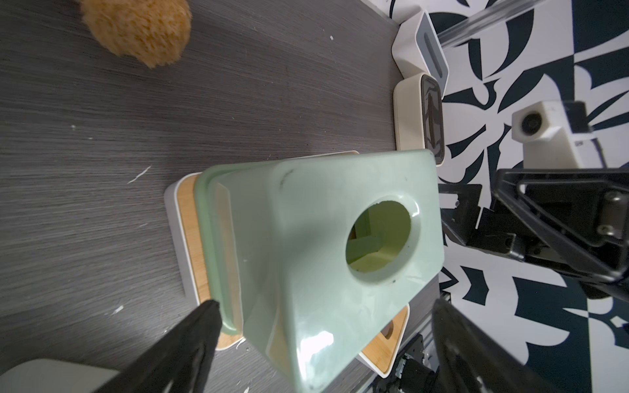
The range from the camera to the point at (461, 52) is 25.8 inches.
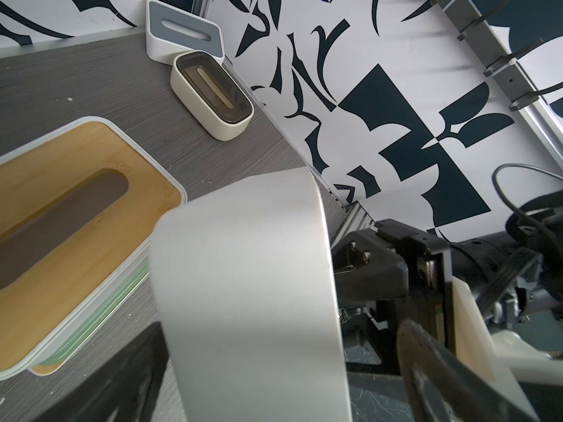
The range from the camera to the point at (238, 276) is 2.8 inches.
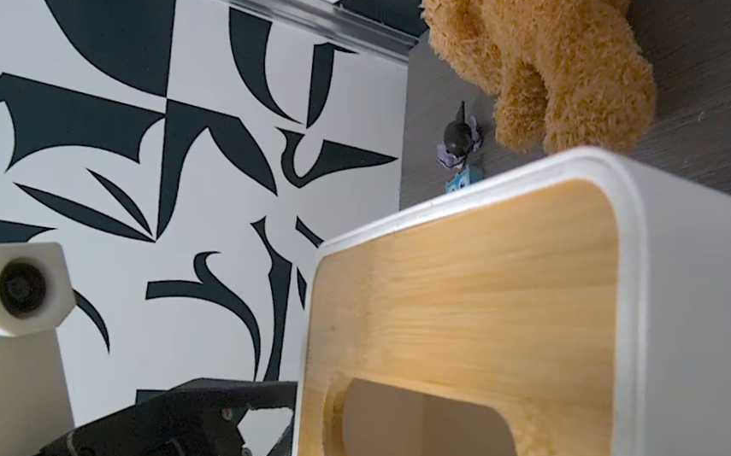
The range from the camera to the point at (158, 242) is 29.7 inches.
